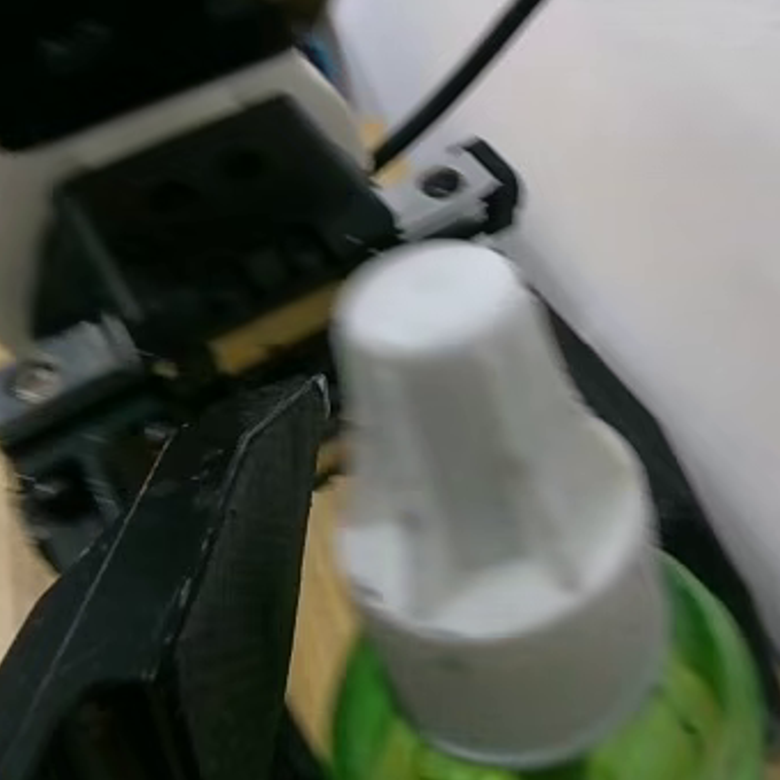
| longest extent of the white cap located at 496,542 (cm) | 5 |
